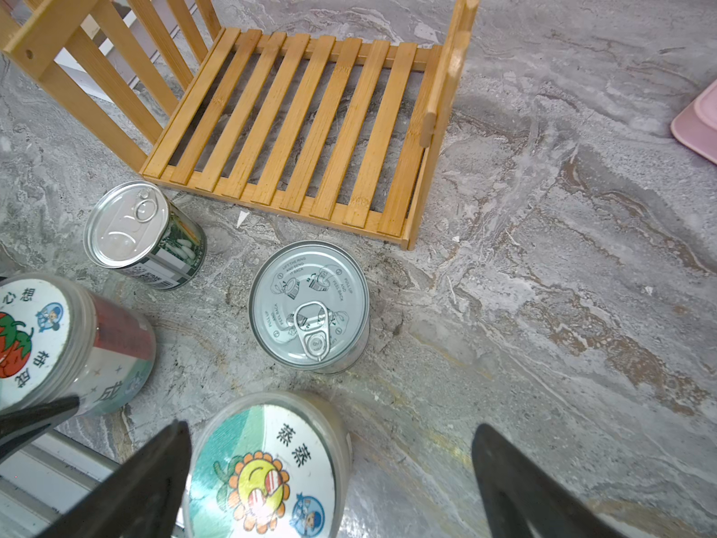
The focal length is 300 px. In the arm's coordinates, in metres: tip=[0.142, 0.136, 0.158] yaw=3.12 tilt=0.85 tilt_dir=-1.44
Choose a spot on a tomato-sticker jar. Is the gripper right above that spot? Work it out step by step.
Tomato-sticker jar: pixel (42, 343)
Spot straight below the gripper: (363, 413)
Error right in the picture ~ -0.182 m
Error up in the picture ~ 0.036 m
Picture right, in the arm's axes = (cos(yaw), sin(yaw)) = (cos(3.12), sin(3.12)) = (-1.000, 0.022)
Picture up, in the arm's axes = (-sin(yaw), cos(yaw)) = (-0.022, -1.000)
Move = error right * picture right + error up * picture up = -0.182 * (-1.000, 0.022) + 0.036 * (-0.022, -1.000) = (0.181, -0.040) m
New position = tip + move = (0.142, 0.136) + (0.181, -0.040) = (0.323, 0.096) m
Length of the move = sqrt(0.181**2 + (-0.040)**2) = 0.185 m
Lined up (within 0.02 m)? 0.185 >= 0.02, so no
